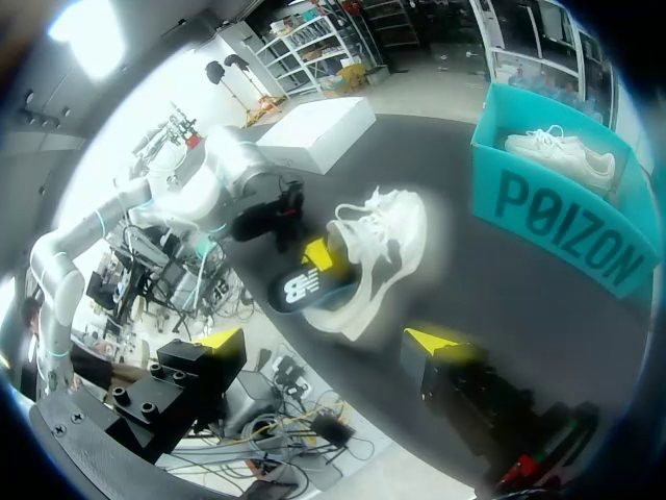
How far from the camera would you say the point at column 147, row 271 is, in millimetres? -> 2810 mm
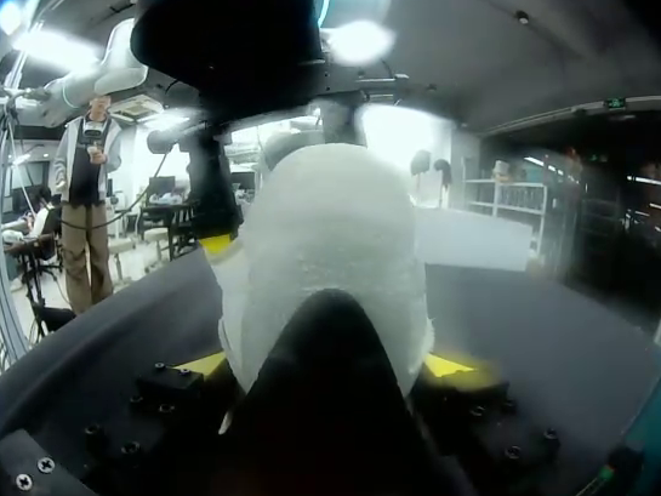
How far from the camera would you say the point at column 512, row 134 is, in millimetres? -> 3555 mm
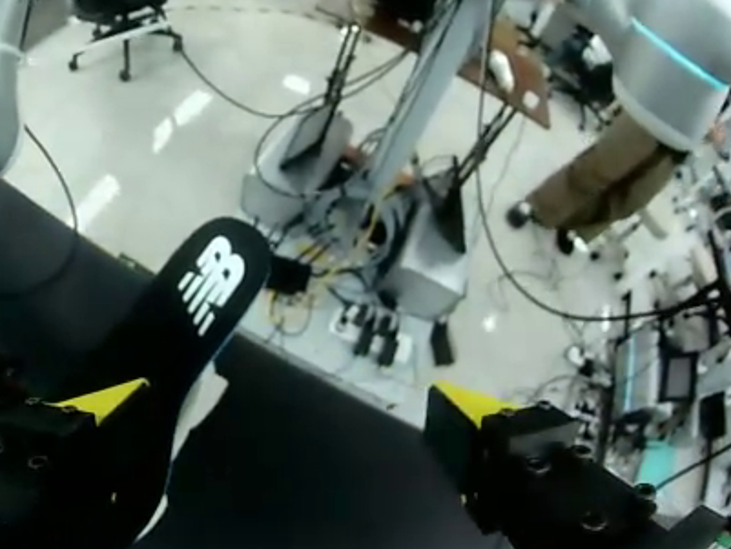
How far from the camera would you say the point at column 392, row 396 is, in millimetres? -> 1191 mm
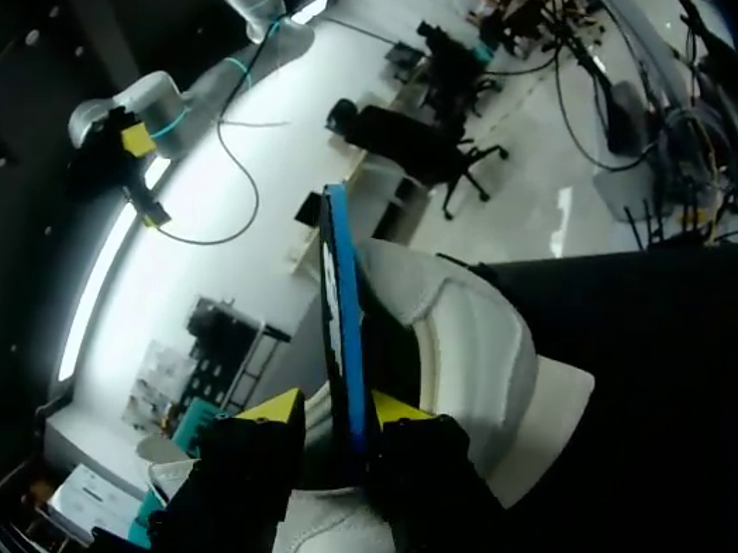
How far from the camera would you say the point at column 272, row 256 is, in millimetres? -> 2936 mm
